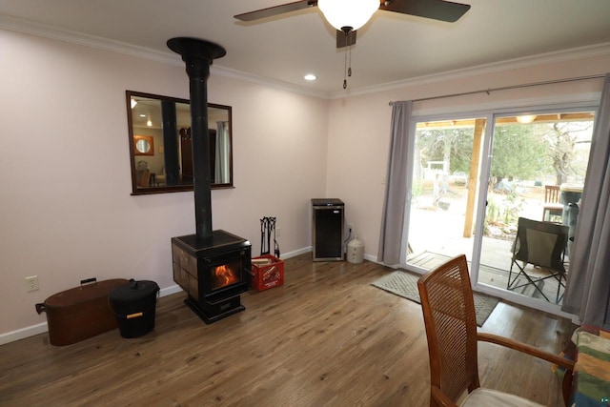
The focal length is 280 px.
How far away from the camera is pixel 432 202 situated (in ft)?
12.6

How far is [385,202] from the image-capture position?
390 centimetres

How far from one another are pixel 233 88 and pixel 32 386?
3113 mm

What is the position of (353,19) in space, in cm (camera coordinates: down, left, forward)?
(-77, -20, 119)

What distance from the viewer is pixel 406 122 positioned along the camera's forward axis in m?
3.62

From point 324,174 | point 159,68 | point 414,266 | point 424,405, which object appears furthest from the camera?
point 324,174

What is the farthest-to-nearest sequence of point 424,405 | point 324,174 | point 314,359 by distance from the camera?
point 324,174 → point 314,359 → point 424,405

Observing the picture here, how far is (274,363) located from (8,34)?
3.15 m

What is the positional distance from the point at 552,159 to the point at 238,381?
11.4 feet

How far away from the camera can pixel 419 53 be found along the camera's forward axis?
8.86 feet

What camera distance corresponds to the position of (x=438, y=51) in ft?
8.70

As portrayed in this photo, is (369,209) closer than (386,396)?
No

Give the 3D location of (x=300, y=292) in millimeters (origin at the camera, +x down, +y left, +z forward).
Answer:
(1019, 49, 3256)

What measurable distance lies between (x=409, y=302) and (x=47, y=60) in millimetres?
3957

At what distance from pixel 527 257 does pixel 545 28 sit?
2235 millimetres

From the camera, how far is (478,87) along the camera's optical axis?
10.1 ft

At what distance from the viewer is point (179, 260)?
2758mm

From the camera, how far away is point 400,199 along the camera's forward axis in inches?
149

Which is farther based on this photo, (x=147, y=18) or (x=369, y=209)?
(x=369, y=209)

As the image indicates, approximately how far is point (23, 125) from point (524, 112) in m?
4.49

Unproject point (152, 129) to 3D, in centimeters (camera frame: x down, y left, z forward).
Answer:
(-73, 149, 277)

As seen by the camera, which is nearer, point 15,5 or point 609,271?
point 15,5

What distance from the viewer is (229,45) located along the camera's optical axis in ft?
8.36
